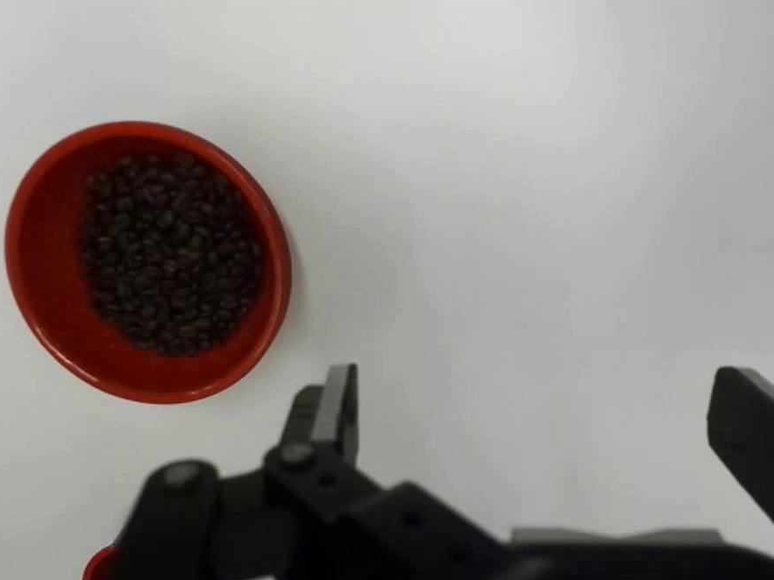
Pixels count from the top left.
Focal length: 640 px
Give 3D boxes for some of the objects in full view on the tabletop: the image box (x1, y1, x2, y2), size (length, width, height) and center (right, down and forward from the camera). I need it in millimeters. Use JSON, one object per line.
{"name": "red bowl", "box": [5, 122, 292, 404], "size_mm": [169, 165, 66], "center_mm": [-139, -20, 414]}

